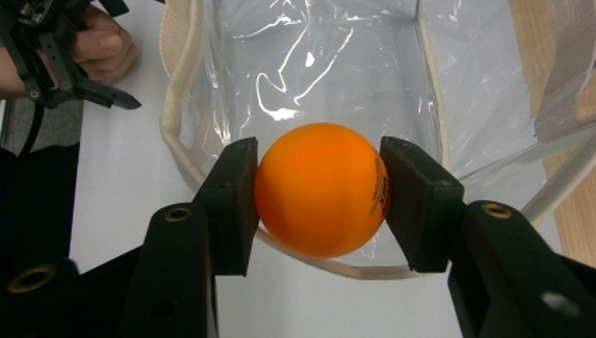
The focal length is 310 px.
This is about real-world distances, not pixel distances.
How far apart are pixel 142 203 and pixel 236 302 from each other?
0.142 metres

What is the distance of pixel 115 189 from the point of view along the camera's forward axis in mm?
326

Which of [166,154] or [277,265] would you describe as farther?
[166,154]

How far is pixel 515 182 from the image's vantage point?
0.313 metres

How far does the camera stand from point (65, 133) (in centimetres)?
110.6

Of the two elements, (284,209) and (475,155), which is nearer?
(284,209)

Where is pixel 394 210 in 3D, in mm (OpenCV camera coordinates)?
(30, 13, 96)

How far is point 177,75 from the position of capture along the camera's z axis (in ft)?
0.382

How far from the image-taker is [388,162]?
100 millimetres

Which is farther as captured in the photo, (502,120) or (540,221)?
(502,120)

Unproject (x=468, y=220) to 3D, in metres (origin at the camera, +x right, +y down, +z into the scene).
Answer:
(0.040, 0.012, 0.072)

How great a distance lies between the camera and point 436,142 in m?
0.322

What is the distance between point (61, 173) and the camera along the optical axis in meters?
0.459

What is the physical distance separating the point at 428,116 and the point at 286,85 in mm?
158

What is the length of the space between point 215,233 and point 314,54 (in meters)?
0.310

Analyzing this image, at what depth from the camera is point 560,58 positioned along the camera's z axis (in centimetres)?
17.4

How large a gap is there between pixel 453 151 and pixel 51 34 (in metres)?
0.369

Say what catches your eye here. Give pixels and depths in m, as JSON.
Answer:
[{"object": "ball", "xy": [319, 189], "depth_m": 0.087}]
